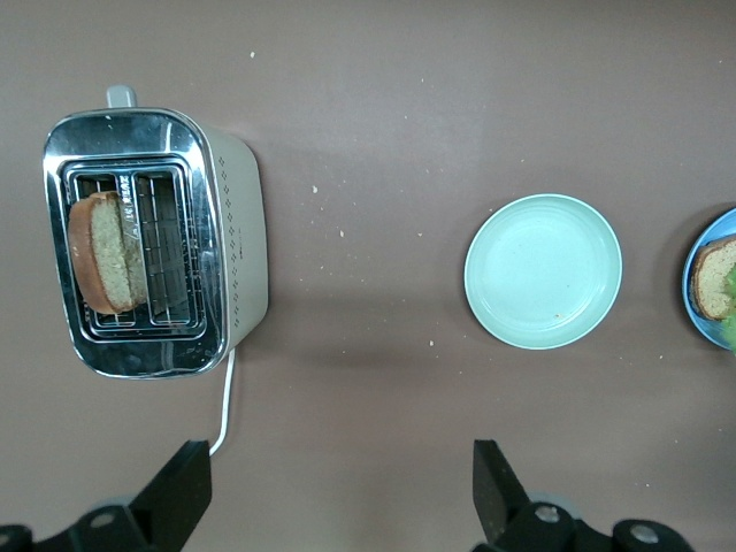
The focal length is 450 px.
Q: Tell me which way, left or right, the TCP should go for the toaster at (185,181).
A: left
Q: I'd like the distance from the camera to the slice at (106,253). (in centimetres)
A: 37.2
Q: how to center the jaws on the slice at (106,253)? left or right, up or down, how much
(in centimetres) Use signs: + is left and up.
A: 21.3, 6.7
Q: Should the arm shift up or down, in the image from its camera, to be aimed at the toaster at (185,181)?
A: up
